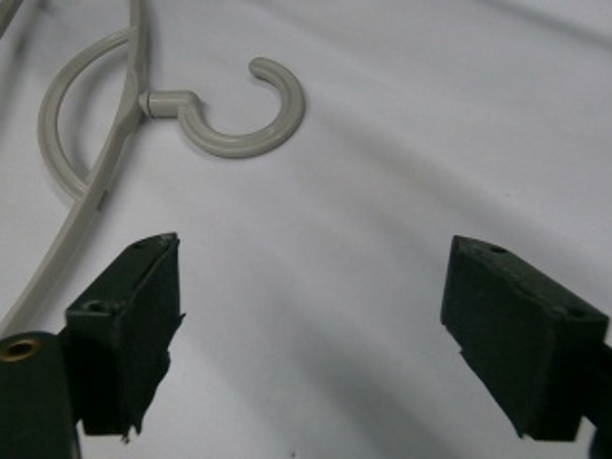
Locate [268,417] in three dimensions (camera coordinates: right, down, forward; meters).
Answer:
(-0.013, 0.067, 0.146)

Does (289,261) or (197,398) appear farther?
(289,261)

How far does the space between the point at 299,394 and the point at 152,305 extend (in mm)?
88

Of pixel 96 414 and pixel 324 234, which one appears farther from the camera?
pixel 324 234

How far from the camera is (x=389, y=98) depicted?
21.5cm

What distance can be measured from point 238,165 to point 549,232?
0.448 ft

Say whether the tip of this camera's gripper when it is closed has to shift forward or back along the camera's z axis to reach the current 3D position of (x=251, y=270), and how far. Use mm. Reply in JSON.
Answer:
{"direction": "forward", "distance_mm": 61}

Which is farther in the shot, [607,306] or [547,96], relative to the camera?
[547,96]

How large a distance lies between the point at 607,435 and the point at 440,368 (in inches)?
3.42

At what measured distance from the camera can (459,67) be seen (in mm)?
222

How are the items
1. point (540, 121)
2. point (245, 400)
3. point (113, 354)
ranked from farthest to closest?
point (540, 121) > point (245, 400) > point (113, 354)

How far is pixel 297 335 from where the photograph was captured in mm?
160

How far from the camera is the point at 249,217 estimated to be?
18.6 centimetres

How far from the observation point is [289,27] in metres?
0.25

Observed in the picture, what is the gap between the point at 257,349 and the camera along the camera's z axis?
15.8cm

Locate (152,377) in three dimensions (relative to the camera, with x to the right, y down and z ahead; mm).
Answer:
(-30, 29, 79)

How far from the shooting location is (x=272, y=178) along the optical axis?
19.5 cm

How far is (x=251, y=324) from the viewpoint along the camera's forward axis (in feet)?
0.53

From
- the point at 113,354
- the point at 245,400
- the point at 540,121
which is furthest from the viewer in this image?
the point at 540,121

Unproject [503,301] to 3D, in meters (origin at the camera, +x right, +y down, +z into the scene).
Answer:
(0.037, 0.014, 0.082)

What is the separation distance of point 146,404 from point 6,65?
0.892ft

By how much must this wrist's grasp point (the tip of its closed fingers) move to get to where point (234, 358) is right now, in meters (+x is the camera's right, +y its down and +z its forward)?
(-0.027, 0.043, 0.044)

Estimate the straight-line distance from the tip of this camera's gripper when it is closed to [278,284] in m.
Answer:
0.06

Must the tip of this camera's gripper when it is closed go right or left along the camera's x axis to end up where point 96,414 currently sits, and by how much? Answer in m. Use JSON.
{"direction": "left", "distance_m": 0.035}

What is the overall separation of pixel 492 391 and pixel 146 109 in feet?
0.64

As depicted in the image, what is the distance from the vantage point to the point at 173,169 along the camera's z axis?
201 millimetres
